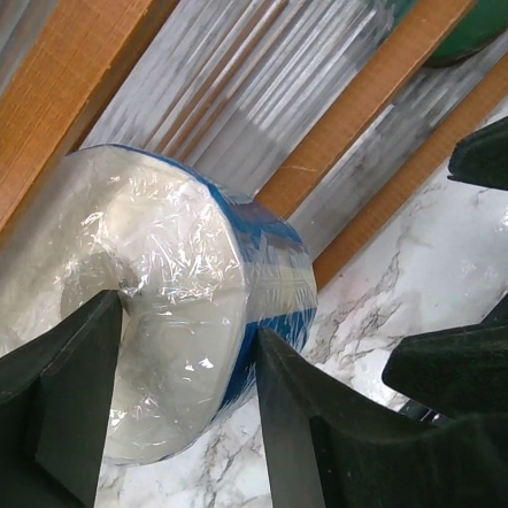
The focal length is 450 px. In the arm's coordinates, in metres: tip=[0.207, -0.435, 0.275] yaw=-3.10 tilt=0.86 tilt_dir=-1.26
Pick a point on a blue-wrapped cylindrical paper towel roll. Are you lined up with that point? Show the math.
Blue-wrapped cylindrical paper towel roll: at (205, 267)
Going straight down, the gripper lands at: (187, 338)
Error right in the image ≈ 0.010 m
Error up in the image ≈ 0.024 m
Image right, in the arm's axes = (cos(yaw), sin(yaw)) = (cos(-3.10), sin(-3.10)) = (-0.999, -0.042)
Image up, in the arm's axes = (-sin(yaw), cos(yaw)) = (0.042, -0.999)
Move = error right × image right + error up × image up = 0.010 × (-0.999, -0.042) + 0.024 × (0.042, -0.999) = (-0.009, -0.024) m
New position = tip + move = (0.207, -0.435) + (-0.009, -0.024) = (0.198, -0.459) m
Length of the move = √((-0.009)² + (-0.024)²) = 0.026 m
Lined up (within 0.02 m)? 0.026 ≥ 0.02, so no
